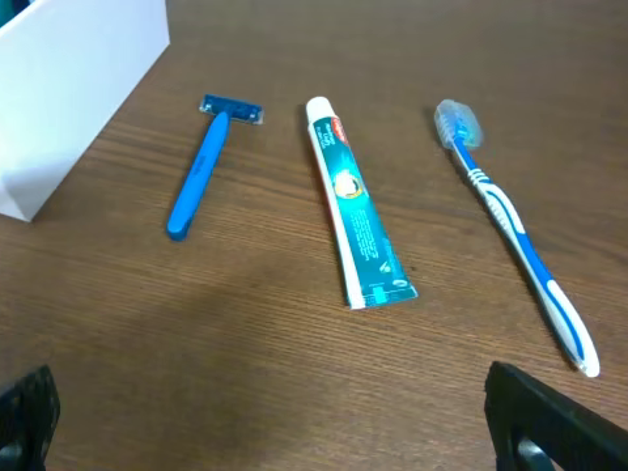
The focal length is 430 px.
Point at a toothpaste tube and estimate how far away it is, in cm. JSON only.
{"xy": [380, 287], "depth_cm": 21.6}
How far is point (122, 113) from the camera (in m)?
0.292
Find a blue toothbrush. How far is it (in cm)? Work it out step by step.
Pixel: (458, 130)
Edge pixels: (443, 101), (586, 374)
Size in pixels = √((586 - 443)² + (374 - 101)²) = 308 px
True size ≈ 18.7 cm
Distance = focal length × true size / size in pixels = 430 × 18.7 / 308 = 26.1 cm
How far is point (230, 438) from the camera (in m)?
0.179
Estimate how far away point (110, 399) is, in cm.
18.5
